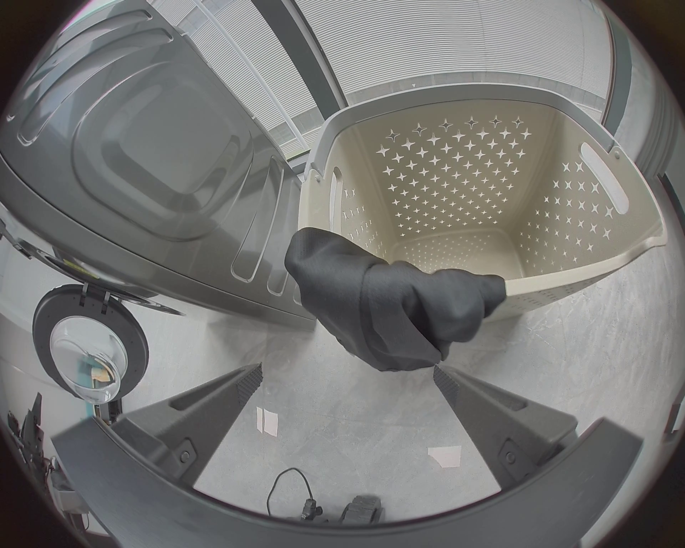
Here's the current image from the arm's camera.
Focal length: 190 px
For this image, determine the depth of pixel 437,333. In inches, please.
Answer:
4.2 inches.
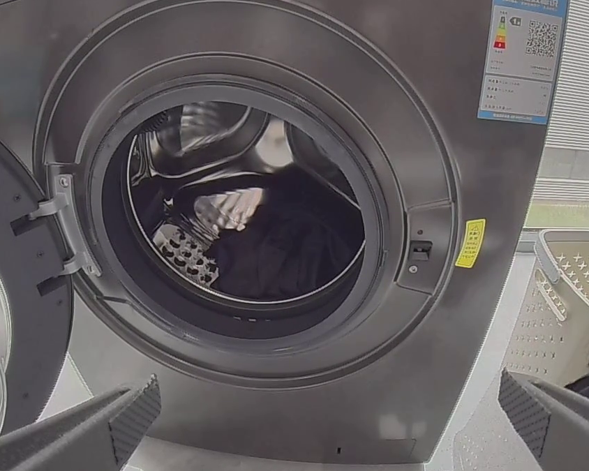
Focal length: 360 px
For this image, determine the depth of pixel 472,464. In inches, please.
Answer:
22.0 inches.
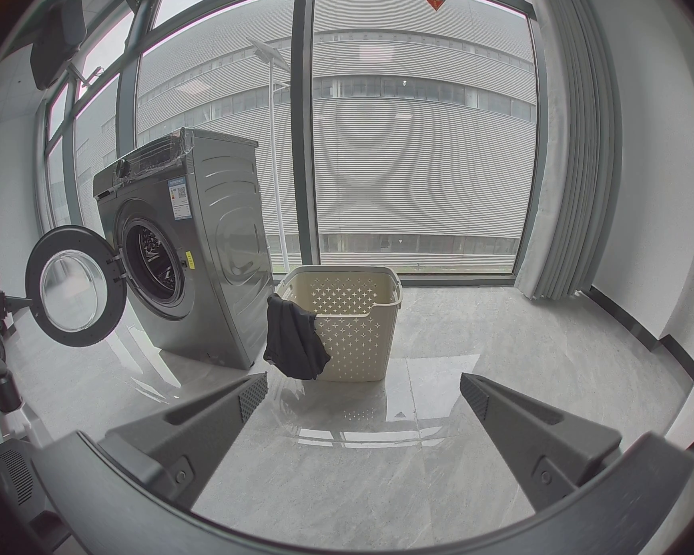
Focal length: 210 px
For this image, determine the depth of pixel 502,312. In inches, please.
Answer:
39.2 inches.
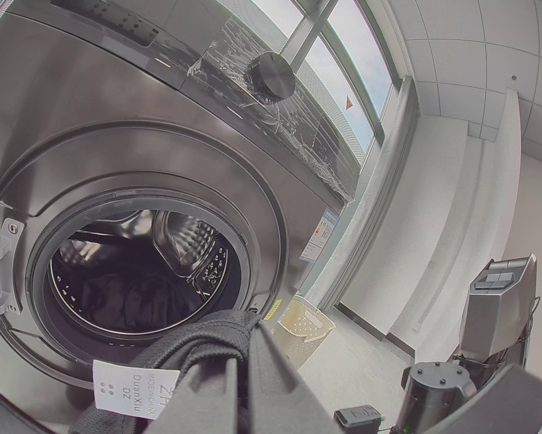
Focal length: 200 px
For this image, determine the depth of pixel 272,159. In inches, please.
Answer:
9.9 inches.
